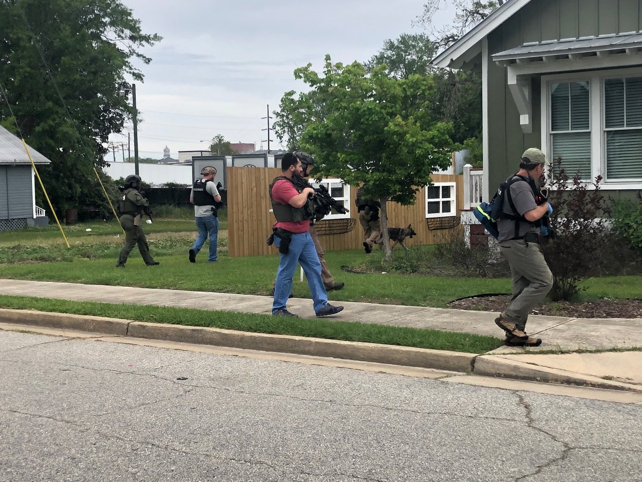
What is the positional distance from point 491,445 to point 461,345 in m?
2.39

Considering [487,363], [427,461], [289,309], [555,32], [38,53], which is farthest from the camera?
[38,53]

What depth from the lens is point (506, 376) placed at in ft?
21.0

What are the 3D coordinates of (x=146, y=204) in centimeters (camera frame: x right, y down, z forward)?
(-337, -70, 1409)

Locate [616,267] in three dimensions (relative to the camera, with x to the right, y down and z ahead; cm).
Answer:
(457, 41, 1128)

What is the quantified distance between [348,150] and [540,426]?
9.12m

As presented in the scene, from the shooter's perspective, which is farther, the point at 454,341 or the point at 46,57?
the point at 46,57

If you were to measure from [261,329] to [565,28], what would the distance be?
26.3ft

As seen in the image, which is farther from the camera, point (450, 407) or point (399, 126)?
point (399, 126)

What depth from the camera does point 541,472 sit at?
420cm

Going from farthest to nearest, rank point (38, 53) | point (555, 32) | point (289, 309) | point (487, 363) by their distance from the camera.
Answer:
point (38, 53) → point (555, 32) → point (289, 309) → point (487, 363)

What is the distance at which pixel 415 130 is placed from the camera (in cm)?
1264

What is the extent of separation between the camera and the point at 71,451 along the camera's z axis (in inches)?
183

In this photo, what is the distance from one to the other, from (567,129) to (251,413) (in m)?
8.91

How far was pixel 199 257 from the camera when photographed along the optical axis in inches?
637

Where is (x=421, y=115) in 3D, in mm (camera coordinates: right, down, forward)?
(1818, -2274, 13227)

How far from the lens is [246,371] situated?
6.81 metres

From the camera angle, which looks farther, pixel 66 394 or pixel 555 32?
pixel 555 32

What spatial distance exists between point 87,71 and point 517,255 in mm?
34309

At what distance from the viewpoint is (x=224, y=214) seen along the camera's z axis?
3784cm

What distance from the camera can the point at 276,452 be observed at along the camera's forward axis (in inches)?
180

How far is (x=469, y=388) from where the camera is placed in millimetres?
6066

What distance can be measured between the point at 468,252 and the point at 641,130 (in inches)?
133
